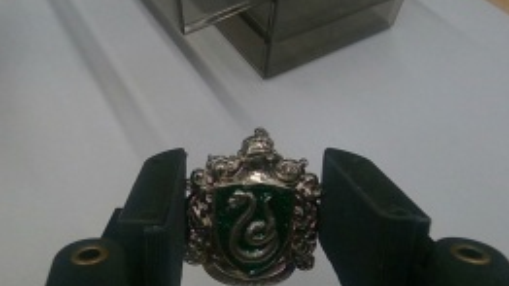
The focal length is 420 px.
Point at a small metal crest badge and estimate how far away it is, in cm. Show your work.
Position in the image: (253, 195)
Edges: (189, 204), (317, 211)
Span in pixels = sqrt((317 - 189)^2 + (211 - 204)^2) = 128 px
Real span: about 2.9 cm
Depth = focal length * real span / span in pixels = 420 * 2.9 / 128 = 9.5 cm
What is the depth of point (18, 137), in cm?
28.9
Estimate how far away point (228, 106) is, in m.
0.308
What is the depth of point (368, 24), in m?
0.339
